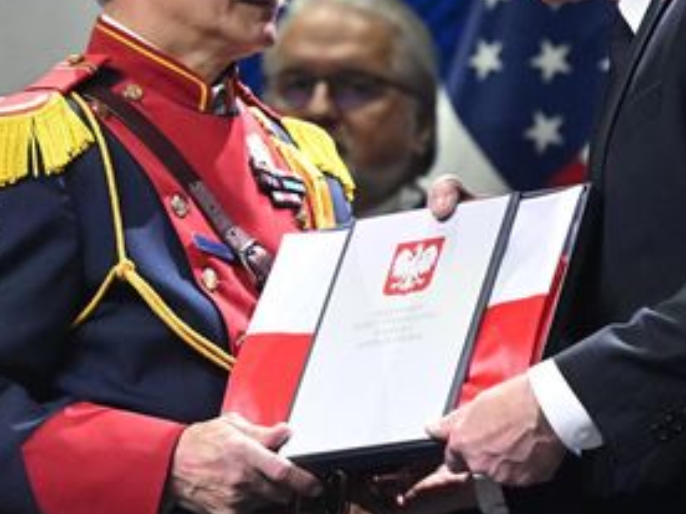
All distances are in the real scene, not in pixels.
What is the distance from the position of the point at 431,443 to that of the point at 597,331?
0.73 feet

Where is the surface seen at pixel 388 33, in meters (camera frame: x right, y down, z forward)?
(0.09, -0.42, 9.24)

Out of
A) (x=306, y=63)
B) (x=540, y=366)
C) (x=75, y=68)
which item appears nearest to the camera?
(x=540, y=366)

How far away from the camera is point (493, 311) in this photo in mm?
4832

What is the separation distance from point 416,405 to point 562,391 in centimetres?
28

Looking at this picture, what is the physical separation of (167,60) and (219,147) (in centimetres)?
12

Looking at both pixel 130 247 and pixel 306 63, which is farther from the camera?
pixel 306 63

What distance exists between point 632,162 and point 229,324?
2.29 ft

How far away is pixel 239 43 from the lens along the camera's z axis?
5.65 m

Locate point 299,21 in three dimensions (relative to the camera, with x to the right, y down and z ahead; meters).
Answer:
(-0.08, -0.45, 9.33)

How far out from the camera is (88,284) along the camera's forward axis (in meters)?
5.28

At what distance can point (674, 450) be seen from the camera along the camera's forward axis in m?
4.70

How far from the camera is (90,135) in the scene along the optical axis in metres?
5.38

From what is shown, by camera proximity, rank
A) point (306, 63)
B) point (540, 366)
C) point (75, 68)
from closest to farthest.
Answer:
1. point (540, 366)
2. point (75, 68)
3. point (306, 63)

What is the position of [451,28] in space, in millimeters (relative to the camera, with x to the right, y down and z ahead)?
(252, -533, 11380)

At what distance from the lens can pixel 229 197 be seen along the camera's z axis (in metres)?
5.55

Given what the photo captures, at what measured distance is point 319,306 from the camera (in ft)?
16.8

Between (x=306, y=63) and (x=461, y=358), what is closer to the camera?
(x=461, y=358)

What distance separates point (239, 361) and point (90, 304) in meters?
0.20

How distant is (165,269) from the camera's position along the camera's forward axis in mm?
5287

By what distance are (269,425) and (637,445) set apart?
0.60 m

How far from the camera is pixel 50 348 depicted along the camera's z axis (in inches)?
207

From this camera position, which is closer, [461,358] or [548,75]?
[461,358]
